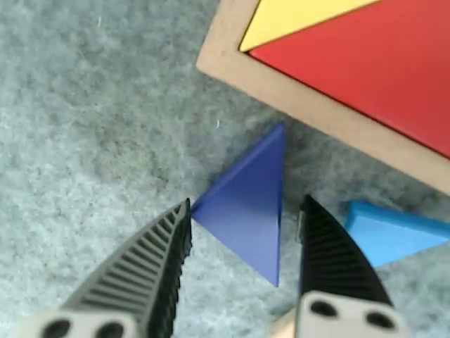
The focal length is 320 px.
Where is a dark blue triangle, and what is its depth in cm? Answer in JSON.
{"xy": [246, 212], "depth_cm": 11.5}
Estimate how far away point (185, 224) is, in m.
0.112
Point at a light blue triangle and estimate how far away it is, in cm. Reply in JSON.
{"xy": [383, 228], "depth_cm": 11.0}
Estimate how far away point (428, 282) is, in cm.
12.6
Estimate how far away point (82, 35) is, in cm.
10.7
